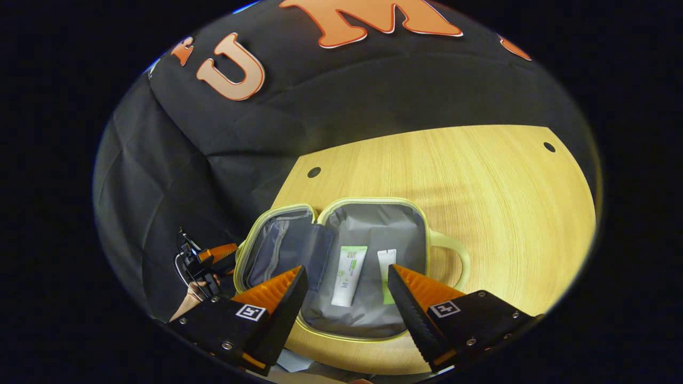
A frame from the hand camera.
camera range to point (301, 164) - 27.0 in
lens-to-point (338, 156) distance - 24.0 in
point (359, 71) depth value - 13.2 in
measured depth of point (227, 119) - 19.9 in
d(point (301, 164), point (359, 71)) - 18.4 in
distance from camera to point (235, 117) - 19.8 in
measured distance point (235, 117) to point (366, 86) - 19.7 in
